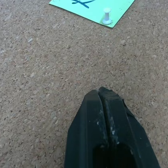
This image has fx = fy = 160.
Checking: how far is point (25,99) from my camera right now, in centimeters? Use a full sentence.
From where the picture was taken, point (25,99) is about 11 centimeters away.
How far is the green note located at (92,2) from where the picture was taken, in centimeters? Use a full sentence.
Looking through the camera, the green note located at (92,2) is about 16 centimeters away.
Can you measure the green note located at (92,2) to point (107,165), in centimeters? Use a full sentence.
The green note located at (92,2) and point (107,165) are 15 centimeters apart.
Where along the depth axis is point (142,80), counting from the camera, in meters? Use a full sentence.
The distance from the camera to point (142,80) is 0.11 meters.
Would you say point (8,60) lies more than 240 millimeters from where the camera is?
no
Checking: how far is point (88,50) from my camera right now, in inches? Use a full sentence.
Looking through the camera, point (88,50) is about 5 inches away.
